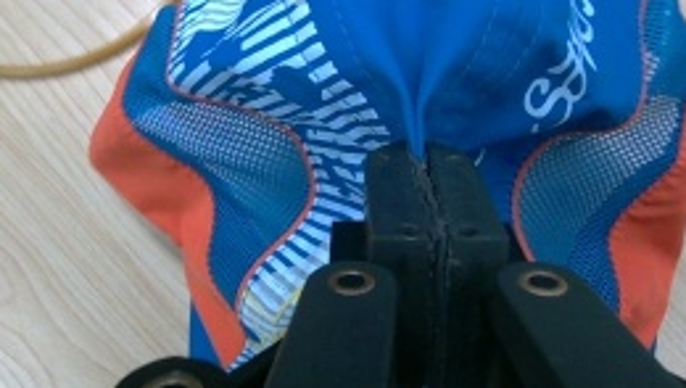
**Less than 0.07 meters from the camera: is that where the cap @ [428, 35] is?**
no

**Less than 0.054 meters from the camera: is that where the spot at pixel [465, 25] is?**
no

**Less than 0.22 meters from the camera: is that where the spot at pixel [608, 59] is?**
yes

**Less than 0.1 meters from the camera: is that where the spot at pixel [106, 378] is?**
no

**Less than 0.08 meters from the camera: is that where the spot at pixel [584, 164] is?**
no

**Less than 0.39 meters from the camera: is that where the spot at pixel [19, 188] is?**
yes

